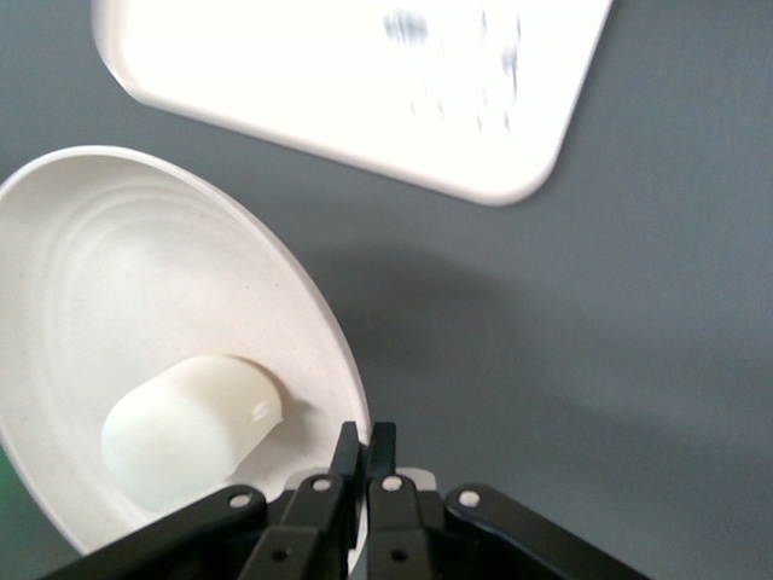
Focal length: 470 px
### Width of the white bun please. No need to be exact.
Best guess: 44 millimetres.

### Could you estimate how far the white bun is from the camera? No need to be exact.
Estimated at 160 millimetres.

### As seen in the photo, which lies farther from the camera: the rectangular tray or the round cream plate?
The rectangular tray is further away.

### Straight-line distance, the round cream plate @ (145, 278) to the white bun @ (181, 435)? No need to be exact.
I'd say 60 millimetres.

